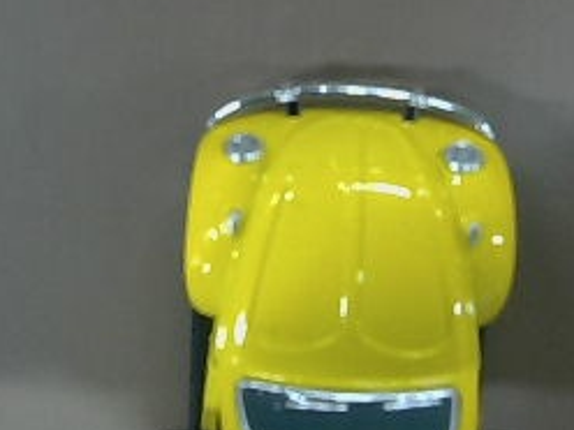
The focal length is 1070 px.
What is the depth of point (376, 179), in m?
0.140
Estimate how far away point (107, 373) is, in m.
0.178
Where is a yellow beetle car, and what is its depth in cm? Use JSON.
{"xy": [352, 204], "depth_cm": 13.9}
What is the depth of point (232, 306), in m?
0.141
